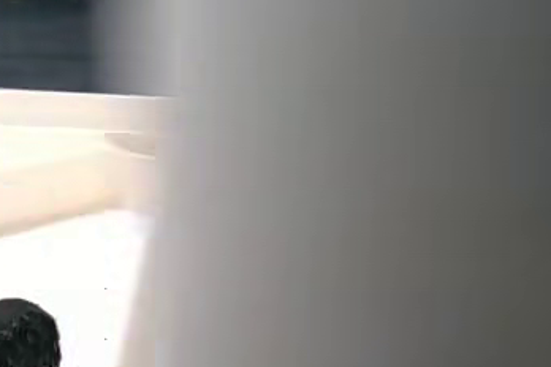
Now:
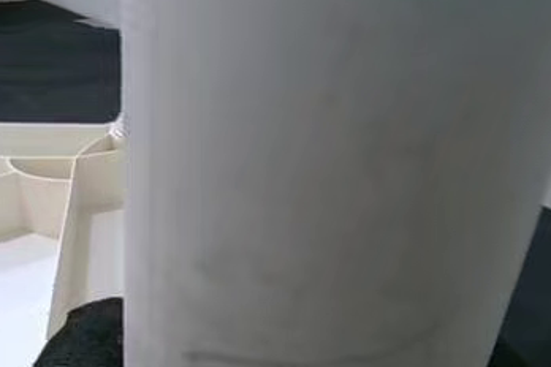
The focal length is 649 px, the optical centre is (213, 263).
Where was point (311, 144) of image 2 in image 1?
out of view
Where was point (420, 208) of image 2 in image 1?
out of view
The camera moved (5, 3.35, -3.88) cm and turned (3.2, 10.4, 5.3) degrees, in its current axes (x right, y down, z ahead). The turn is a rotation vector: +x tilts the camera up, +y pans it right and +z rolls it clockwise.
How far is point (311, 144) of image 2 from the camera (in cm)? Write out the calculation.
In image 1: out of view, so can't triangulate
Depth by eye ≈ 5.0 cm
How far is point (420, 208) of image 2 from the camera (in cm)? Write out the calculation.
In image 1: out of view, so can't triangulate
Depth by eye ≈ 5.1 cm
